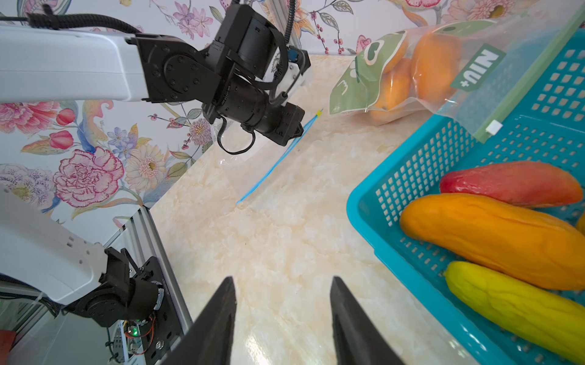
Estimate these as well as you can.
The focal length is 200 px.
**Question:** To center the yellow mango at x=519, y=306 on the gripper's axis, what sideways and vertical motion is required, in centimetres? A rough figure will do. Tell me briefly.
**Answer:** You'd move 21 cm right and 9 cm down.

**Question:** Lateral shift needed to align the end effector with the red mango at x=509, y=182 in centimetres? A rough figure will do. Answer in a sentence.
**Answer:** The left/right displacement of the red mango at x=509, y=182 relative to the tool tip is 25 cm right.

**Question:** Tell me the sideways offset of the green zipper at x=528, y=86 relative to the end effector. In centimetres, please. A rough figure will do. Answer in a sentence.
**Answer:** The arm's lateral step to align the jaws with the green zipper at x=528, y=86 is 25 cm right.

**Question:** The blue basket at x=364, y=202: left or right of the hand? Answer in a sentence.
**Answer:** Horizontally, the blue basket at x=364, y=202 is offset from the gripper to the right.

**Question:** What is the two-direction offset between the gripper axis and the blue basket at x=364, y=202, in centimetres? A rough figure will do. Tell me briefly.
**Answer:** It's 9 cm right and 5 cm down.

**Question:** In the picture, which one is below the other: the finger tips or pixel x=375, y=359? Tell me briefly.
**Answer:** In the picture, pixel x=375, y=359 is below the finger tips.

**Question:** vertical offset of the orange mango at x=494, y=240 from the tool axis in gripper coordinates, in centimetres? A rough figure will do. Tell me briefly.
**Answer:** The gripper should go 6 cm down.

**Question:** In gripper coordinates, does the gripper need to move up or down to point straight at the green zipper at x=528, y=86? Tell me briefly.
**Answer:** Shift up.

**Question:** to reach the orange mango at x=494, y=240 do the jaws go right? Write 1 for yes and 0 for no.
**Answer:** 1

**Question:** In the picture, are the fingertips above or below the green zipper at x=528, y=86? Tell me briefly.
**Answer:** The fingertips appear below the green zipper at x=528, y=86 in the picture.

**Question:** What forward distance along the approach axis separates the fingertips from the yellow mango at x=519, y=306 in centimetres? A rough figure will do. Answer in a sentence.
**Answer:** Along where the gripper points, the separation between its tips and the yellow mango at x=519, y=306 is 5 cm.

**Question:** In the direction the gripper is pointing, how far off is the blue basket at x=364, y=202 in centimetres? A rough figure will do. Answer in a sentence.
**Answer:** The blue basket at x=364, y=202 lies ahead of the gripper tips, along the gripper axis, by 15 cm.

